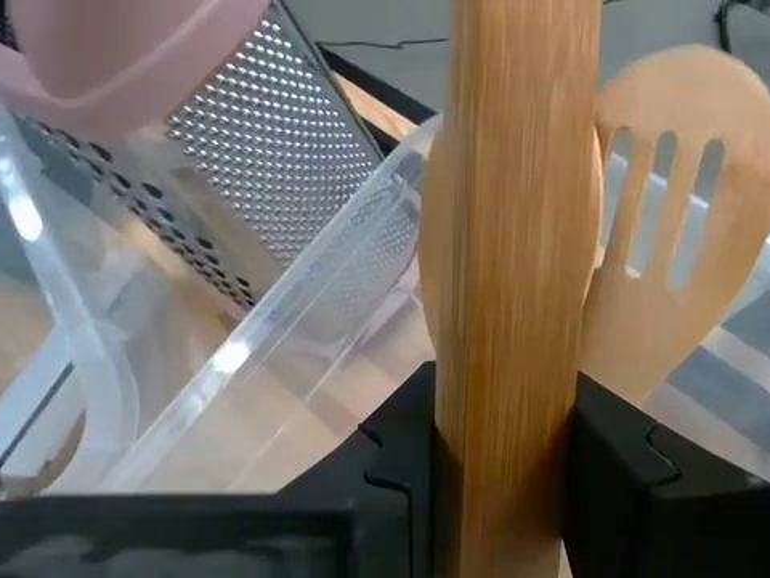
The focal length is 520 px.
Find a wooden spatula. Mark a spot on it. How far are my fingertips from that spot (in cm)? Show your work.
Where the fingertips would meet: pixel (494, 376), depth ≈ 10.9 cm
Wooden spatula: pixel (687, 93), depth ≈ 14.2 cm
Forward = object depth − fingertip depth = 14.2 − 10.9 = 3.3 cm
Right of the fingertips ≈ 5.7 cm
Down from the fingertips ≈ -7.2 cm
Total distance = √(forward² + right² + down²) = √(3.3² + 5.7² + (-7.2)²) = 9.8 cm
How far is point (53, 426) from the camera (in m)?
0.28
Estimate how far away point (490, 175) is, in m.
0.07
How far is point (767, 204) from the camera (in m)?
0.14
